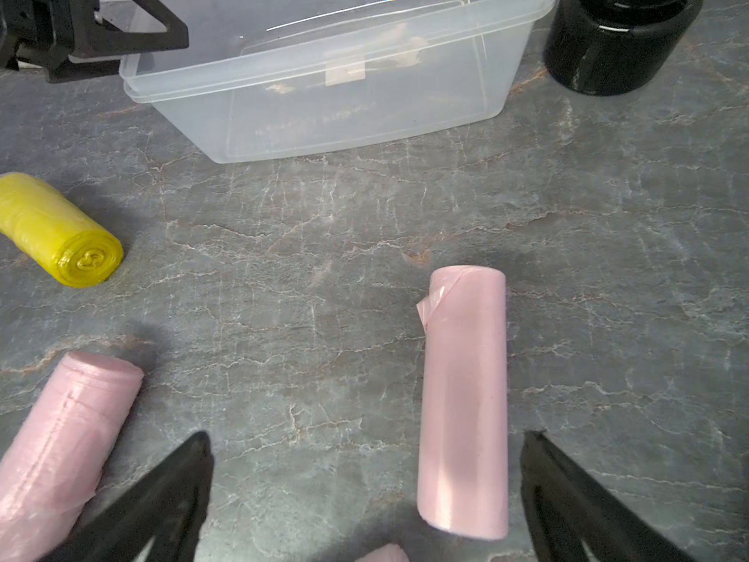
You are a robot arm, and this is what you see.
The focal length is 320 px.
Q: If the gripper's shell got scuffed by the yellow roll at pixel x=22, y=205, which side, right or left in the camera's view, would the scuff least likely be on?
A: right
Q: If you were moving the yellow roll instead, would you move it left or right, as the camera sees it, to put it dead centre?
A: right
